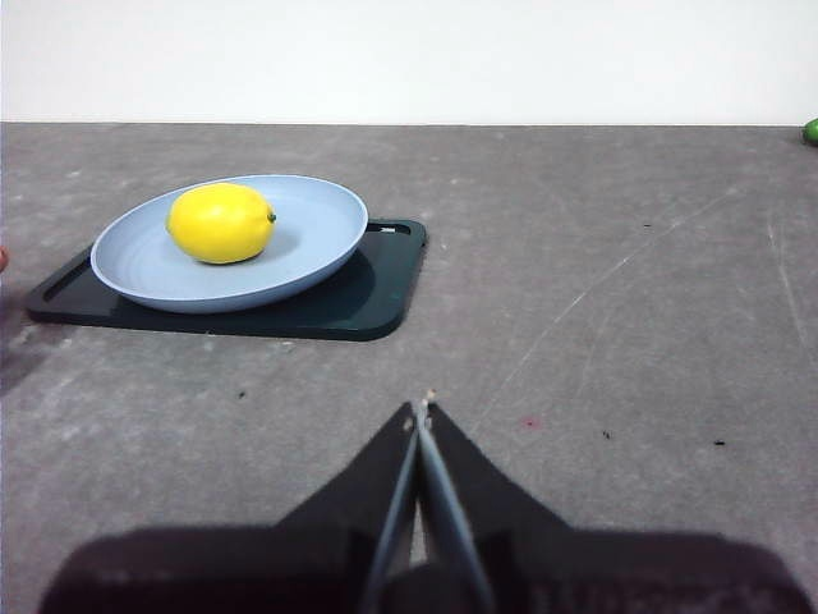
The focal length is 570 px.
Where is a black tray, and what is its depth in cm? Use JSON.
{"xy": [371, 288], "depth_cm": 40.3}
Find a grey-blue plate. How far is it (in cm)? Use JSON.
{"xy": [327, 229], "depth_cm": 45.8}
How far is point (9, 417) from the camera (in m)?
0.315
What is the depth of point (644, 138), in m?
0.663
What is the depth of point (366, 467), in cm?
9.7
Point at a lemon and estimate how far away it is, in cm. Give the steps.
Pixel: (223, 223)
Endpoints: (220, 183), (220, 264)
Size in pixels = 264 − 183 = 81 px
True size ≈ 5.7 cm
Distance from the camera = focal length × true size / size in pixels = 570 × 5.7 / 81 = 40.1 cm
